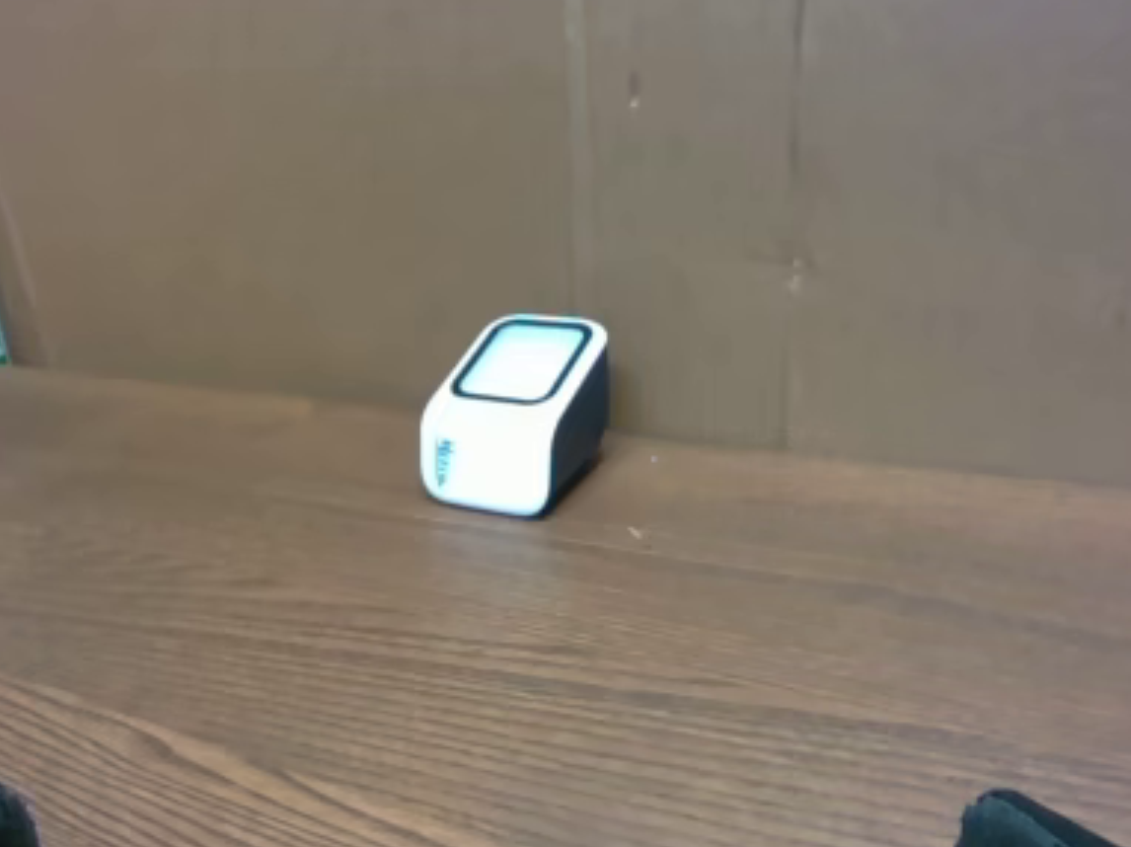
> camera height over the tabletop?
roughly 0.260 meters
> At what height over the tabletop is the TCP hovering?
roughly 0.189 meters
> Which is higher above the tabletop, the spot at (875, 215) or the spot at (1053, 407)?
the spot at (875, 215)
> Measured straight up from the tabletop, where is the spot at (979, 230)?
roughly 0.144 meters
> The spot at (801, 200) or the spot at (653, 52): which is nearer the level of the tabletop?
the spot at (801, 200)
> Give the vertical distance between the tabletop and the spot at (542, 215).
roughly 0.150 meters
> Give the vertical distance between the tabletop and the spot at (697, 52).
roughly 0.245 meters
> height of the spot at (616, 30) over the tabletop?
roughly 0.261 meters
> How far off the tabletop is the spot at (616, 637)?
roughly 0.000 meters
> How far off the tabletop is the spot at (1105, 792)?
roughly 0.000 meters
